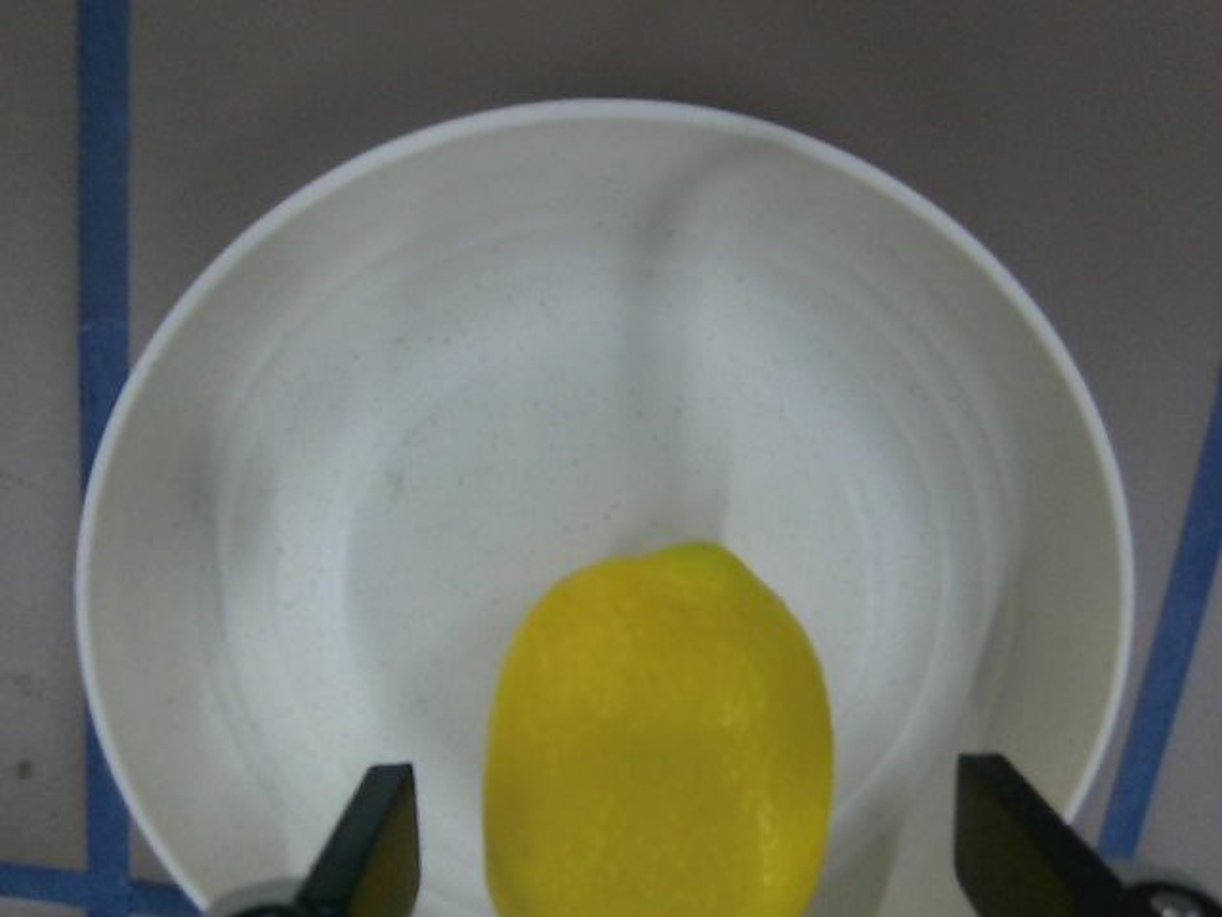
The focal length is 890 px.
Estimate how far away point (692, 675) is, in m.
0.14
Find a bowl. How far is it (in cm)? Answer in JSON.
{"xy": [545, 339], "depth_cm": 17.9}
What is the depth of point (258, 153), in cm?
17.3
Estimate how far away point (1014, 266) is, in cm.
17.9
